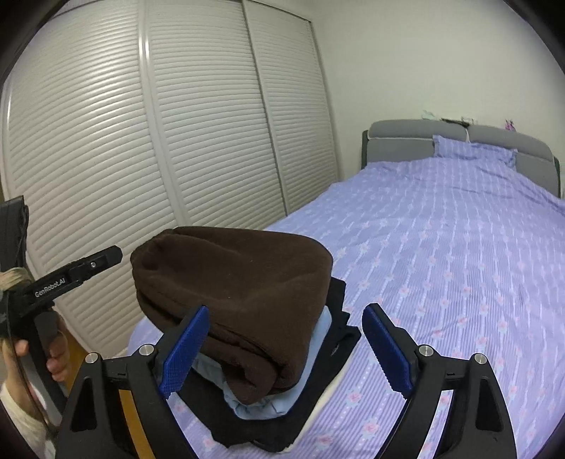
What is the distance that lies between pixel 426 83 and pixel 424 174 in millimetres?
1065

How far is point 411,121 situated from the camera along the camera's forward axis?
1386 millimetres

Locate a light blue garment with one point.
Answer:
(254, 406)

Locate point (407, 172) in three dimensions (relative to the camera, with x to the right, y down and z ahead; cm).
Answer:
(77.4, -45.3, 118.9)

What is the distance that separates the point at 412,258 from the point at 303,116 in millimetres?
1704

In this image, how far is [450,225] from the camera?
605 millimetres

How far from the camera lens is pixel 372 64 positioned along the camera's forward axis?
1426 mm

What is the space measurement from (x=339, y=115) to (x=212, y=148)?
1467mm

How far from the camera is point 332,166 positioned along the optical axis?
2224 millimetres

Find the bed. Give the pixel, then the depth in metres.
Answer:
[458, 247], 0.493 metres

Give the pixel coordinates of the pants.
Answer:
[233,300]

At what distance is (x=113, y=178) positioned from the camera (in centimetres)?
78.6

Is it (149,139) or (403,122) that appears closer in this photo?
(149,139)

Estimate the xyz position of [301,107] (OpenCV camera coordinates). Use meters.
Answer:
(0.135, -1.219, 1.683)

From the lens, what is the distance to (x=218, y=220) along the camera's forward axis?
4.448 ft

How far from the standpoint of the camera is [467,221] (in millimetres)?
592

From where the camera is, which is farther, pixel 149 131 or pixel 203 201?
pixel 203 201

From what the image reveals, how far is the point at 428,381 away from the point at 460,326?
404 millimetres

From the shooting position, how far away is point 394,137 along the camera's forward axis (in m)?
1.487

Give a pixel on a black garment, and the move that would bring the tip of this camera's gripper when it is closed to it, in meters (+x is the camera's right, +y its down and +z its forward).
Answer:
[339, 338], offset (0.073, 0.098, 0.150)

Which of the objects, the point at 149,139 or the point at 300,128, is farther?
the point at 300,128
